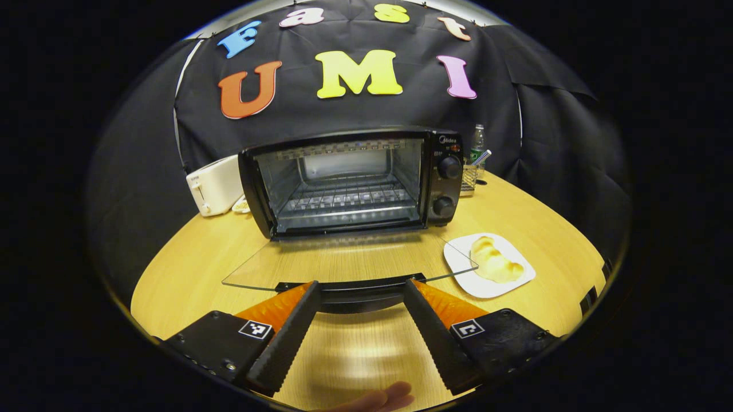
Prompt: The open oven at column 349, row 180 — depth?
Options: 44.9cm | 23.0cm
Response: 44.9cm

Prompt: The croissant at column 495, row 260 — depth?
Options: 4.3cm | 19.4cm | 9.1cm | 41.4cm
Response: 19.4cm

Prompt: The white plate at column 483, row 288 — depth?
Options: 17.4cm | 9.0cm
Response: 17.4cm

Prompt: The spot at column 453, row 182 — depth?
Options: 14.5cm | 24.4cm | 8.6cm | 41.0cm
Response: 24.4cm

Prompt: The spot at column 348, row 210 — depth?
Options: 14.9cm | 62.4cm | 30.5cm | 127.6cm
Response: 30.5cm

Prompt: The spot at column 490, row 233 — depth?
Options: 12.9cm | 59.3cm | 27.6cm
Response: 27.6cm

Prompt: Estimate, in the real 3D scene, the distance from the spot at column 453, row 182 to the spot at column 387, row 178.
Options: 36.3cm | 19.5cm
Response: 19.5cm

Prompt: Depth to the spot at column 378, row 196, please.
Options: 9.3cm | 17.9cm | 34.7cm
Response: 34.7cm

